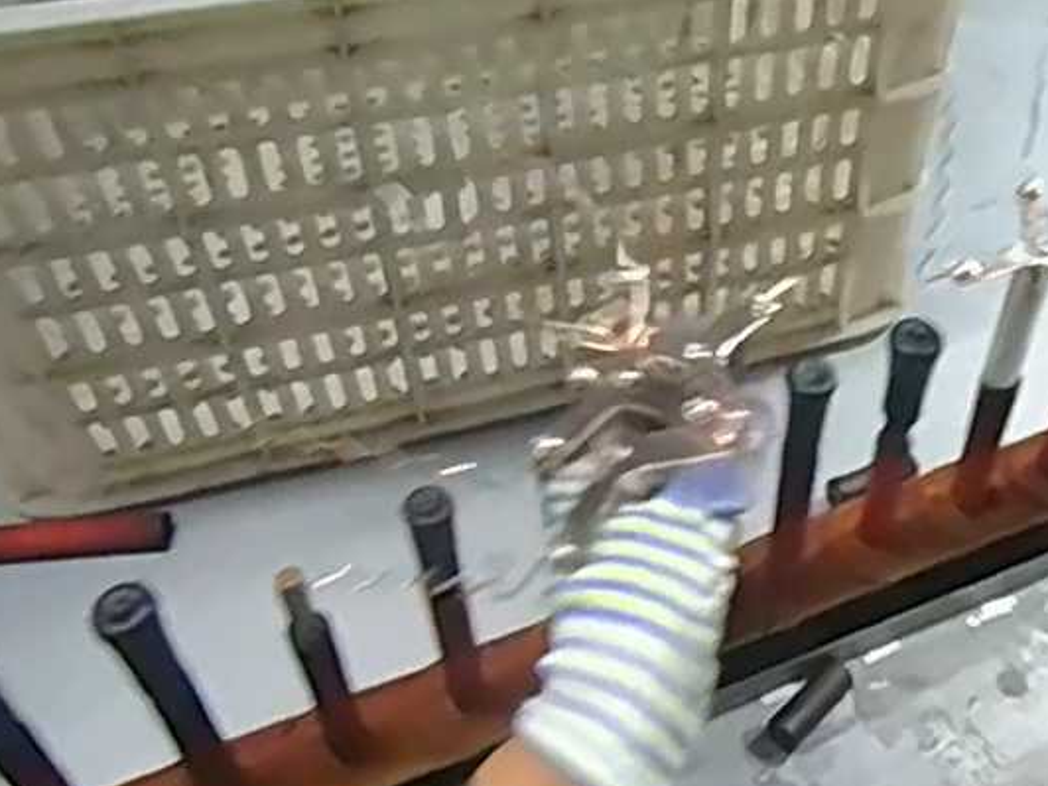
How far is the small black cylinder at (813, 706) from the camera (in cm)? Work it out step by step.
Opposite edges: (846, 664), (772, 745)
True size ≈ 4.9 cm
Size in the image = √((846 − 772)² + (745 − 664)²) = 110 px
Focal length ≈ 1160 px
Distance = focal length × true size ÷ size in the image = 1160 × 4.9 ÷ 110 = 51.7 cm
